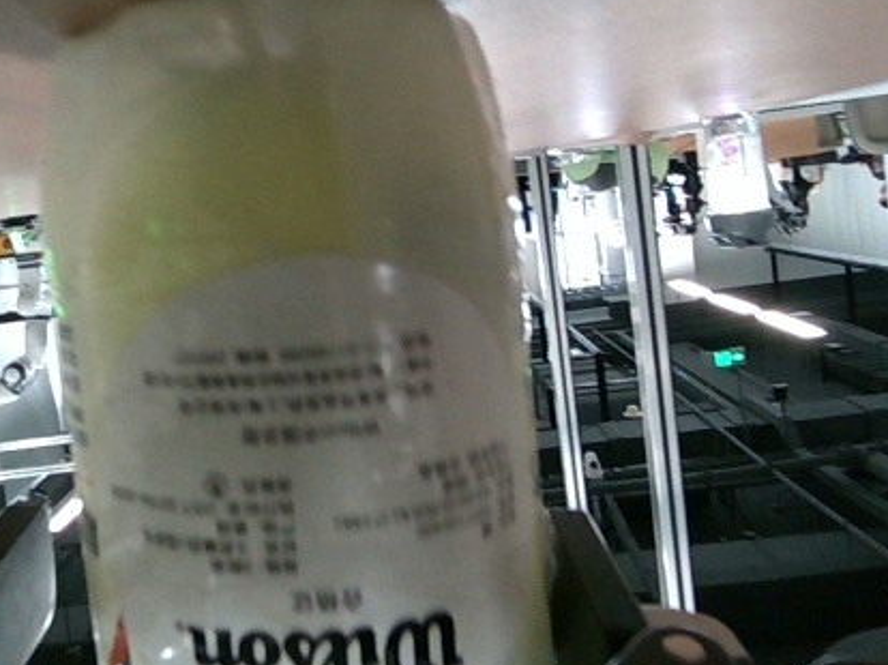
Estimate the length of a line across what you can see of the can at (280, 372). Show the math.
Physical size ≈ 6.3 cm
Opposite edges: (66, 394), (523, 348)
Apparent size = √((523 − 66)² + (394 − 348)²) = 459 px
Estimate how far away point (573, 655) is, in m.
0.127
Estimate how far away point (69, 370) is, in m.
0.112
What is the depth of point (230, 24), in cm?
9.5
